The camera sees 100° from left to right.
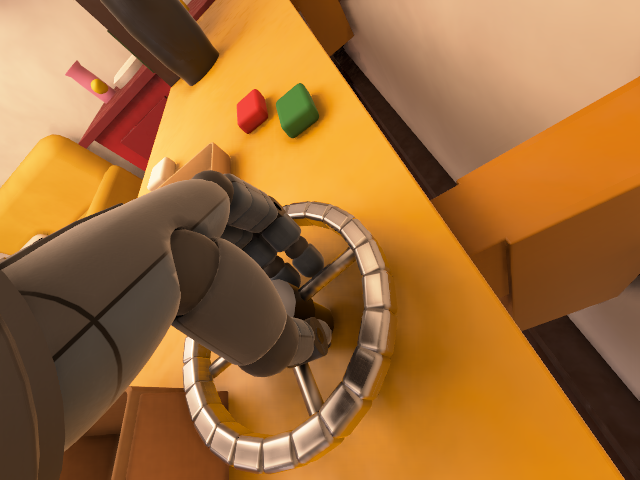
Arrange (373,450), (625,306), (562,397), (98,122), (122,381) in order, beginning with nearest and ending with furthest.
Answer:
1. (122,381)
2. (562,397)
3. (373,450)
4. (625,306)
5. (98,122)

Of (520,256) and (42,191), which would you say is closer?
(520,256)

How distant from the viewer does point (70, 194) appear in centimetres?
209.1

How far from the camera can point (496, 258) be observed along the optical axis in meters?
0.202

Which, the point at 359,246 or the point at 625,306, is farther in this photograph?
the point at 625,306

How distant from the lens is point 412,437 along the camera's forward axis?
0.397 ft

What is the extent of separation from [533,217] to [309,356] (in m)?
0.174

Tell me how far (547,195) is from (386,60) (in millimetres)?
988

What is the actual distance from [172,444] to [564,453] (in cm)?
18.2

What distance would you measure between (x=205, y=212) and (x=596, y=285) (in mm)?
418

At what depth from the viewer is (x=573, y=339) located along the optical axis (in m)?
0.646

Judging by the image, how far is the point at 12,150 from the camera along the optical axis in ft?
6.600

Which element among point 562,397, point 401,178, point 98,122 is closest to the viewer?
point 562,397

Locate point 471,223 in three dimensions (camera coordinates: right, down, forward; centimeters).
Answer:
(11.2, -1.2, 19.9)

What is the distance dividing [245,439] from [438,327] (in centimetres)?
10.2

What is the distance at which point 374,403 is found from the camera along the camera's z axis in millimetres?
135

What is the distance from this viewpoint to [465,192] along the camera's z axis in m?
0.212

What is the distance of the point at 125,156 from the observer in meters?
1.622

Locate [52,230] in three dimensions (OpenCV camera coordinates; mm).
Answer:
(-2301, -82, 2305)

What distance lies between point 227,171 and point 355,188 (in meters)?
0.189

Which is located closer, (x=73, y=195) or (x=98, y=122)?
(x=98, y=122)

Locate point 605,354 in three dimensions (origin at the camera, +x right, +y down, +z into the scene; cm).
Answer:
(62.3, 25.0, 58.5)

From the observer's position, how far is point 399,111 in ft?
4.131
